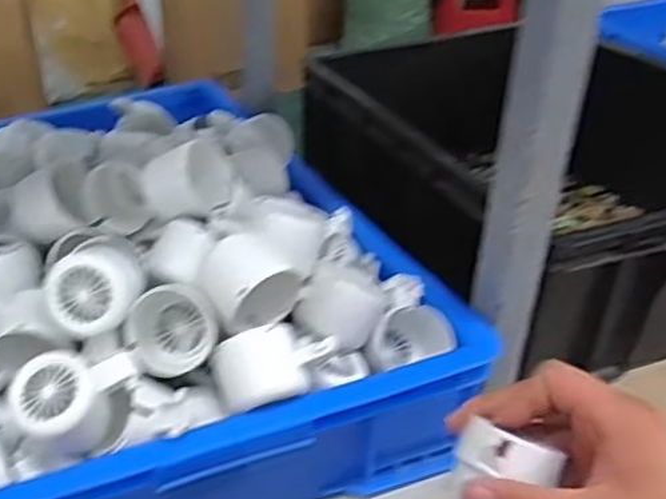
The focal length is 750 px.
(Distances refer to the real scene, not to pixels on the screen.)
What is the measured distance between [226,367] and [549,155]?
9.63 inches

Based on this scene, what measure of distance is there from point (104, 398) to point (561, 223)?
0.646 meters

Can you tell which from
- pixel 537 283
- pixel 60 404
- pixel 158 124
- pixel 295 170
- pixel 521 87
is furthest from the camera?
pixel 158 124

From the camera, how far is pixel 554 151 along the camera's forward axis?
1.679 feet

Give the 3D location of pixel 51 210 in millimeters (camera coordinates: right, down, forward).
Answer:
(-220, -32, 561)

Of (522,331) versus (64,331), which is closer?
(64,331)

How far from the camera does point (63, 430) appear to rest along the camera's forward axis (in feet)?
1.419

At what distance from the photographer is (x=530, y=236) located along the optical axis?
21.61 inches

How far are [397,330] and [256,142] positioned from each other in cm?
25.2

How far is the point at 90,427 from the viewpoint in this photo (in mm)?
456

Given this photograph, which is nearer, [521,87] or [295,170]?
[521,87]

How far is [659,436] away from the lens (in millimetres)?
415

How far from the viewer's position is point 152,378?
48.2 centimetres

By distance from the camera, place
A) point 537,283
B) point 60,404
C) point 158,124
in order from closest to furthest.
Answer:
point 60,404 → point 537,283 → point 158,124

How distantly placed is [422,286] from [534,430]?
159 mm

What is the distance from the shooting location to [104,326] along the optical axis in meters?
0.471

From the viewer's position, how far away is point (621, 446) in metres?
0.412

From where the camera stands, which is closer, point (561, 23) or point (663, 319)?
point (561, 23)

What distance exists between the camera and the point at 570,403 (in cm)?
44.0

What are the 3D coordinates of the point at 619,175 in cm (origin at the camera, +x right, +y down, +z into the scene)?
(32.8, -8.6, 98.9)

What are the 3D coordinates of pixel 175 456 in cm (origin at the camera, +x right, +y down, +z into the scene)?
(-9.8, 13.0, 45.8)

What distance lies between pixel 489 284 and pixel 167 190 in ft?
0.799

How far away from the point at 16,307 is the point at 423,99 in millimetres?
667
